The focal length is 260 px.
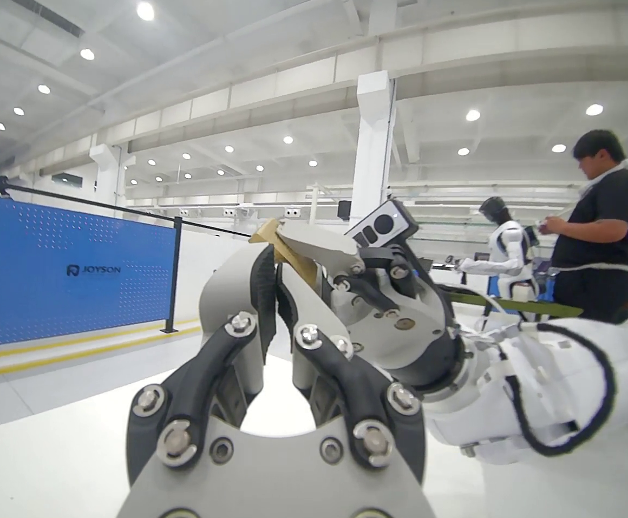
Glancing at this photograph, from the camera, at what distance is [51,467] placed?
24.3 cm

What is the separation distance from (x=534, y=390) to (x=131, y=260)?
2.560m

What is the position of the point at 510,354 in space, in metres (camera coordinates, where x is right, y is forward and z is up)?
(0.136, 0.184, -0.066)

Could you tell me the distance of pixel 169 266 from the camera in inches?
94.97

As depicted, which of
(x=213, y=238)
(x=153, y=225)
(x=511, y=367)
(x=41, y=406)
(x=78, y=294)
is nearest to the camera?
(x=511, y=367)

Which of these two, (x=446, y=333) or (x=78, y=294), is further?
(x=78, y=294)

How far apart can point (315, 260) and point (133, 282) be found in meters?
2.514

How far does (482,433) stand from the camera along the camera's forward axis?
0.648 feet

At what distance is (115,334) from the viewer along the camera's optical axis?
6.540ft

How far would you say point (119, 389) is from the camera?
1.390ft

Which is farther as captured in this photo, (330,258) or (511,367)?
(511,367)

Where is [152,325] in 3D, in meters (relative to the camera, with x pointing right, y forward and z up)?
(-1.616, 2.395, -0.661)

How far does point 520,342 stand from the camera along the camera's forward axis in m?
0.183

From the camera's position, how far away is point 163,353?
6.295 ft

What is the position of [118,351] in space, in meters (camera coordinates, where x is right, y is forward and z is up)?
(-1.506, 1.785, -0.709)

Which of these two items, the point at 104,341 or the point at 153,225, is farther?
the point at 153,225

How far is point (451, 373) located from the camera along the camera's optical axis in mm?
187

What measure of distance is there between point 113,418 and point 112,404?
0.040 m

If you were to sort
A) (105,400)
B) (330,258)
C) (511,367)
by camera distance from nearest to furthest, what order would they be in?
(330,258), (511,367), (105,400)

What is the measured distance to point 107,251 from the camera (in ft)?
6.162

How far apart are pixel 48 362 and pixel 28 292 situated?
1.594 ft

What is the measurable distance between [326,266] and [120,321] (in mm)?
2538

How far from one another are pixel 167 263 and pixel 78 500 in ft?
8.177
